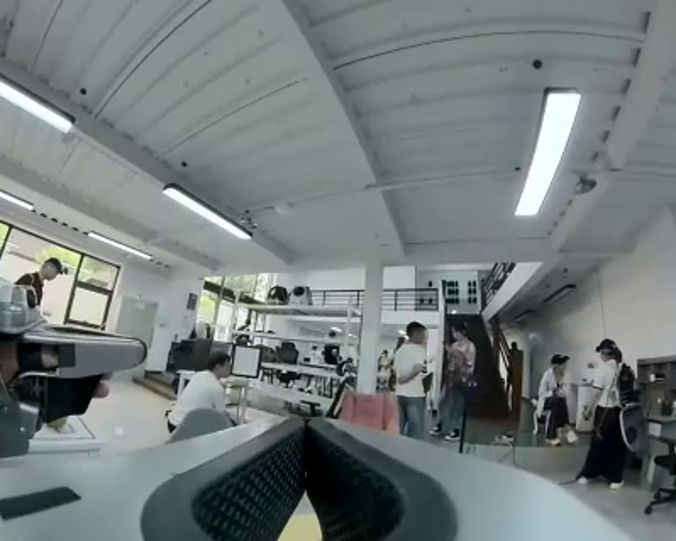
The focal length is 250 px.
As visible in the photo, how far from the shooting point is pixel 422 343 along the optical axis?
307.7 cm

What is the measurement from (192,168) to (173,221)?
158.6 cm

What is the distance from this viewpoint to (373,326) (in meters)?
3.465

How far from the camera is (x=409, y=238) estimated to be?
11.737ft

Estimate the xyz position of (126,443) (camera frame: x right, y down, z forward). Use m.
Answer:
(-2.245, 1.841, 1.843)

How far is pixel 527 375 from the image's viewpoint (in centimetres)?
431.6

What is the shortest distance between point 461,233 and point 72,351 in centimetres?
364.1

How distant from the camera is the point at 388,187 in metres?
2.157

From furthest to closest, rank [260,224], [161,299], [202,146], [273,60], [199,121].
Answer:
[161,299], [260,224], [202,146], [199,121], [273,60]

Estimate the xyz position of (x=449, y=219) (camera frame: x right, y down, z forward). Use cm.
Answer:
(133.5, -61.4, 299.3)

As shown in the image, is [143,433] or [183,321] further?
[183,321]

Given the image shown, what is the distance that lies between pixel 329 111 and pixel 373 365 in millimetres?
2898

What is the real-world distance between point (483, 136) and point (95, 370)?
2.410m

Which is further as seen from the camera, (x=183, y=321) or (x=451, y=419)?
(x=183, y=321)

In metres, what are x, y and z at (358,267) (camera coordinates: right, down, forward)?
(0.318, -0.056, 4.023)

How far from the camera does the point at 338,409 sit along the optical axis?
252.6cm

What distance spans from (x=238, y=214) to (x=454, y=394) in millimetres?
3644

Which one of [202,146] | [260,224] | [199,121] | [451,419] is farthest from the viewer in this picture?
[260,224]

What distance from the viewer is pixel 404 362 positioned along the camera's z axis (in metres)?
2.989

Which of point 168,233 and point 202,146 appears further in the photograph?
point 168,233

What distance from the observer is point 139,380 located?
4570mm

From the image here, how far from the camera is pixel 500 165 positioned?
2053 millimetres

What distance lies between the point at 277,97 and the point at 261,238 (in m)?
2.437
